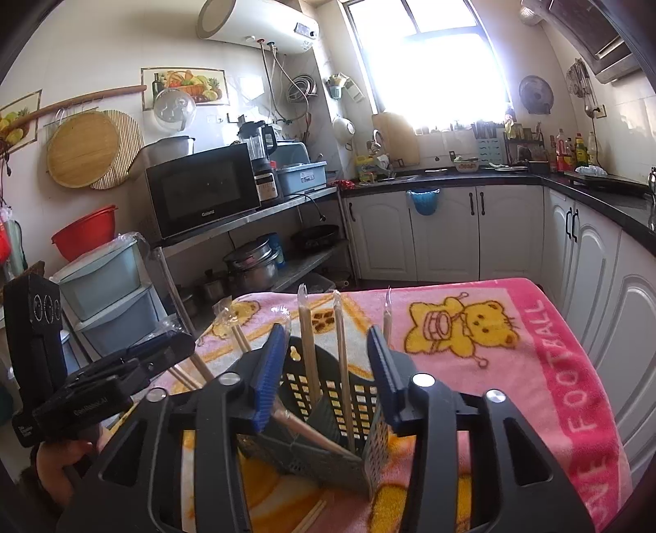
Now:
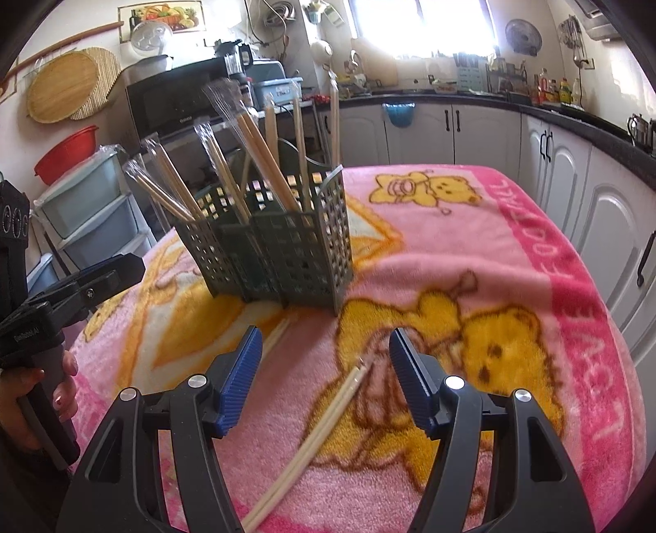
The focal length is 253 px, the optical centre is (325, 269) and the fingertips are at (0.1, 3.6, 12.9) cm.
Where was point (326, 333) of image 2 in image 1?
[360, 516]
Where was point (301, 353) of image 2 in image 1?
[336, 532]
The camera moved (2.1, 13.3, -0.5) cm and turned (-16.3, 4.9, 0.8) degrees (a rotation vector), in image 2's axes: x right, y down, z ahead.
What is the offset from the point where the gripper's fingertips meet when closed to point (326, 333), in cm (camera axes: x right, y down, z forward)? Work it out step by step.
Same point in image 1: (360, 516)
Lens distortion: too large to triangulate
Depth by eye ≈ 22.5 cm
Right of the camera = (x - centre x) * depth / focal length = (326 - 325) * 22.5 / 253 = 0.1 cm
Down from the camera = (y - centre y) * depth / focal length = (333 - 269) * 22.5 / 253 = 5.7 cm
Offset = (right, down, depth) - fingertips = (0.1, 5.7, 22.5) - (0.1, 3.6, 12.9) = (0.0, 2.1, 9.6) cm
Between the fingers? no
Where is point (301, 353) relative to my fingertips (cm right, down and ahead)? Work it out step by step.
Same point in image 1: (336, 532)
Lens distortion: too large to triangulate
Depth by eye ≈ 21.2 cm
Right of the camera ≈ -2.1 cm
Down from the camera ≈ 7.3 cm
Offset = (right, down, depth) - fingertips = (-2.1, 7.3, 21.2) - (0.1, 3.6, 12.9) = (-2.2, 3.7, 8.3) cm
Between the fingers? no
